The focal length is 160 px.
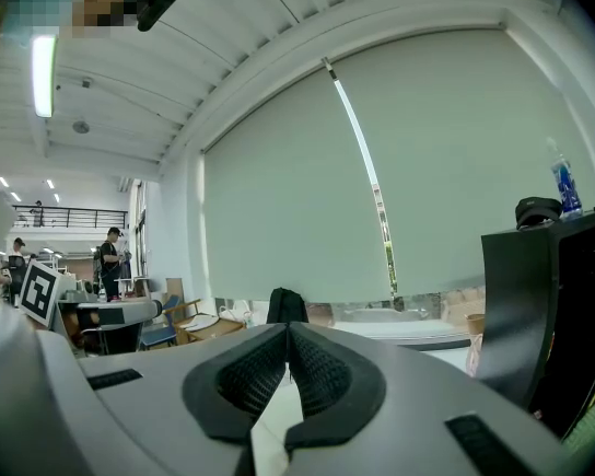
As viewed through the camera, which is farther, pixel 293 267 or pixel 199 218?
pixel 199 218

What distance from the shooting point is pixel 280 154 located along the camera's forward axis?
1.208 meters

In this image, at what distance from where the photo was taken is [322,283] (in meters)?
1.033

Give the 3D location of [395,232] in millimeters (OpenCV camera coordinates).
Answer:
(522, -30, 814)

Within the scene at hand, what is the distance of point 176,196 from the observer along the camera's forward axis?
180.6cm

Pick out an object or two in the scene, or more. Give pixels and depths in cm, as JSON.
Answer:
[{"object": "backpack", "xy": [287, 306], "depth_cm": 106.8}]

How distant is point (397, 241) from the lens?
0.807 m

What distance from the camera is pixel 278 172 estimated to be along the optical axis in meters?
1.216

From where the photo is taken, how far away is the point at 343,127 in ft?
3.136

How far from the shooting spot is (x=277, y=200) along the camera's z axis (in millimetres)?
1217

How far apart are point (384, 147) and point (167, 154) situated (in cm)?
271.5

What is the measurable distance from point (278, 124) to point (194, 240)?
1.450 metres

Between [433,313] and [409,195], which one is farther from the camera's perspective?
[433,313]

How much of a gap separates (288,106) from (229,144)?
763mm

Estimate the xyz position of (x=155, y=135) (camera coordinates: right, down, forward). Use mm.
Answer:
(-1913, -1416, 1610)

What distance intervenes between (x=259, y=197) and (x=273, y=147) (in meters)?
0.430

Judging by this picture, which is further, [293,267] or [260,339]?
[293,267]

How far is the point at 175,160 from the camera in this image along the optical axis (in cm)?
192.6
